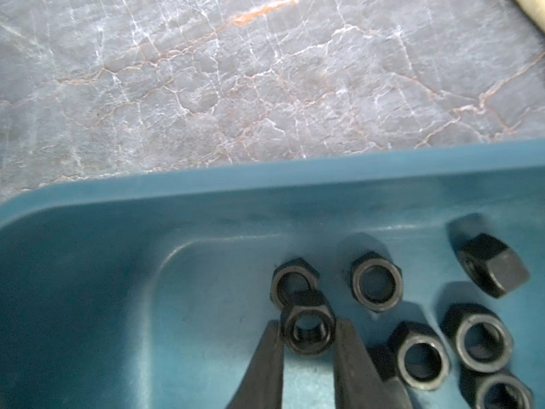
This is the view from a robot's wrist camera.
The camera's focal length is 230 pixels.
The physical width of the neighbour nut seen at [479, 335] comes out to 2 cm.
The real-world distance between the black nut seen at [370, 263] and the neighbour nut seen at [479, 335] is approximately 6 cm.
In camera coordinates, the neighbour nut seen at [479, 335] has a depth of 10 cm.
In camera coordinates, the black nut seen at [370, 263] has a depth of 10 cm.
